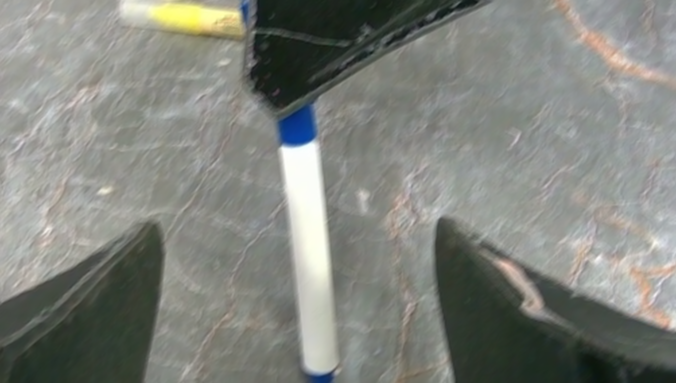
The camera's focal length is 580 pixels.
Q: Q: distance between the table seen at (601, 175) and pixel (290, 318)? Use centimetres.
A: Around 11.4 centimetres, point to point.
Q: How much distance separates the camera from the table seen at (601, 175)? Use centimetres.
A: The camera is 20.0 centimetres from the table seen at (601, 175).
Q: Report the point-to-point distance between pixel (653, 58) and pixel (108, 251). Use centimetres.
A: Roughly 20.8 centimetres in a straight line.
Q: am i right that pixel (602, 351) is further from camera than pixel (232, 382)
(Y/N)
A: N.
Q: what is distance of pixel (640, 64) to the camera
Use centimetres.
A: Its depth is about 22.4 centimetres.
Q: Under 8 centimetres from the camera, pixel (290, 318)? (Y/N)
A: N.
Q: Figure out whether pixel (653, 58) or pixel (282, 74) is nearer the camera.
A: Pixel (282, 74) sits closer.
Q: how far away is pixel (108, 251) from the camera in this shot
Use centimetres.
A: Approximately 11.9 centimetres.
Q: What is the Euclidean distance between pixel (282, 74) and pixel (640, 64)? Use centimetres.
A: Just about 16.8 centimetres.
